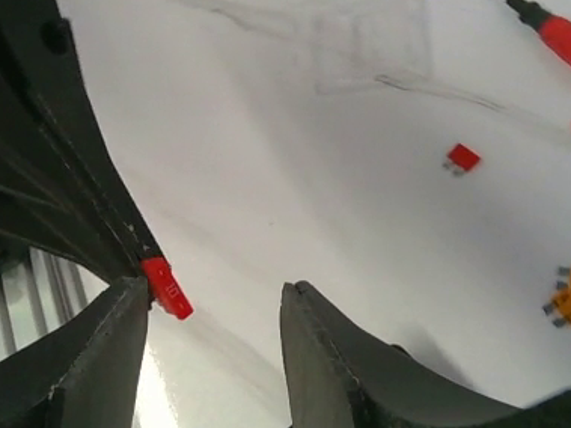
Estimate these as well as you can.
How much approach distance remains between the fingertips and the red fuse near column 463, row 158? 203 mm
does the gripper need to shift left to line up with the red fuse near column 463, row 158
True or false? False
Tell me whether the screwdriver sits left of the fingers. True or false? False
